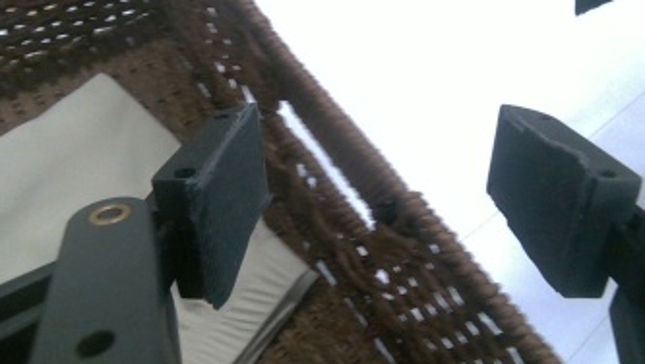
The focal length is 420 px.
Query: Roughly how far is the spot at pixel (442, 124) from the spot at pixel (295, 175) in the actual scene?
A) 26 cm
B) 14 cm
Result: B)
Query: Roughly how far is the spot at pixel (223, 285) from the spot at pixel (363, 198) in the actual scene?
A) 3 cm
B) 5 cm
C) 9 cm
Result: C)
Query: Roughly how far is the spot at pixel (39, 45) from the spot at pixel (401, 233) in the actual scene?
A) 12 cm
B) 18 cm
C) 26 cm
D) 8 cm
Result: C)
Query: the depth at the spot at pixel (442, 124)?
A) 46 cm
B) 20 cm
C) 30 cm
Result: C)
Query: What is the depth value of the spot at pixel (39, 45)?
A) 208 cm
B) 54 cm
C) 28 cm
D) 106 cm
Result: C)
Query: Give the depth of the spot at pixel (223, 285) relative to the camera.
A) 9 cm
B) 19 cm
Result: A)
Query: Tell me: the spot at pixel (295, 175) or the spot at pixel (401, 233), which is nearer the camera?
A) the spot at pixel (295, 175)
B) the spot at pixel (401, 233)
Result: B)
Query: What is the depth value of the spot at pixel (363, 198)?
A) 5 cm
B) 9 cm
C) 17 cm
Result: C)
